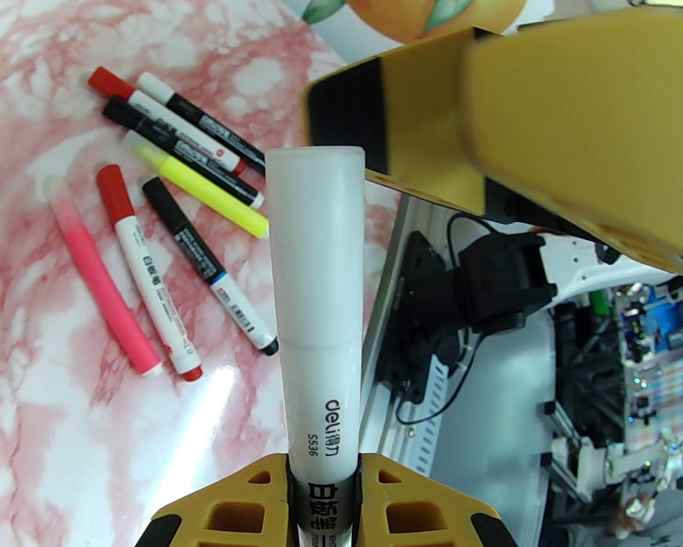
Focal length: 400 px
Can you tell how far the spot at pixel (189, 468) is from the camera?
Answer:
0.211 metres
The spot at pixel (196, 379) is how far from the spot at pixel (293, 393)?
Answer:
0.180 metres
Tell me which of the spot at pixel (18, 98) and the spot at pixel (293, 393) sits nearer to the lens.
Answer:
the spot at pixel (293, 393)
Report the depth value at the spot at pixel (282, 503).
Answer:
0.067 metres
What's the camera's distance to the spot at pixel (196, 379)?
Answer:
0.223 metres
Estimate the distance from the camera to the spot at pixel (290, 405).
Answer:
0.068 metres
